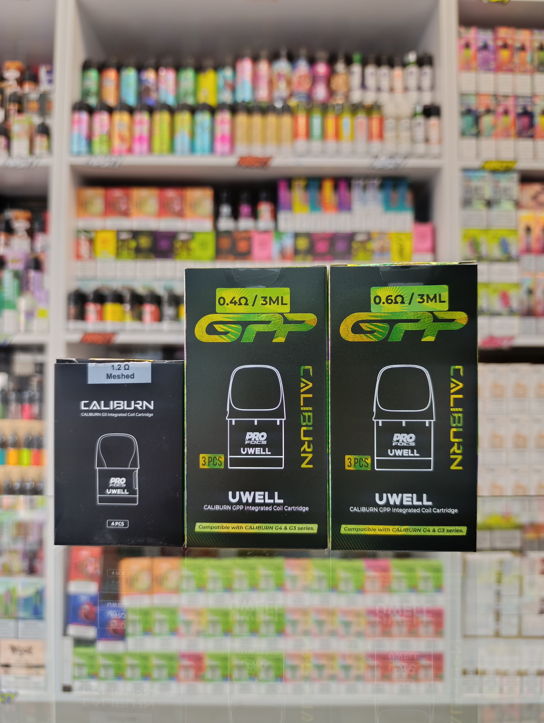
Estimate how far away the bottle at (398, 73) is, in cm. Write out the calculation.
Edge pixels: (398, 56), (398, 94)
Physical size ≈ 7.4 cm
Size in the image = 94 − 56 = 38 px
Focal length ≈ 480 px
Depth = focal length × physical size ÷ size in the image = 480 × 7.4 ÷ 38 = 93.5 cm
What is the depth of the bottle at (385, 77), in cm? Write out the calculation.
Edge pixels: (384, 55), (384, 94)
Physical size ≈ 7.7 cm
Size in the image = 94 − 55 = 39 px
Depth = focal length × physical size ÷ size in the image = 480 × 7.7 ÷ 39 = 94.8 cm
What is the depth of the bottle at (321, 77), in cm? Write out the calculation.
Edge pixels: (321, 50), (320, 103)
Physical size ≈ 10.4 cm
Size in the image = √((321 − 320)² + (103 − 50)²) = 53 px
Depth = focal length × physical size ÷ size in the image = 480 × 10.4 ÷ 53 = 94.2 cm
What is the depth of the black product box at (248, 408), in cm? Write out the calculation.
Edge pixels: (257, 268), (255, 548)
Physical size ≈ 13.6 cm
Size in the image = √((257 − 255)² + (548 − 268)²) = 280 px
Depth = focal length × physical size ÷ size in the image = 480 × 13.6 ÷ 280 = 23.3 cm
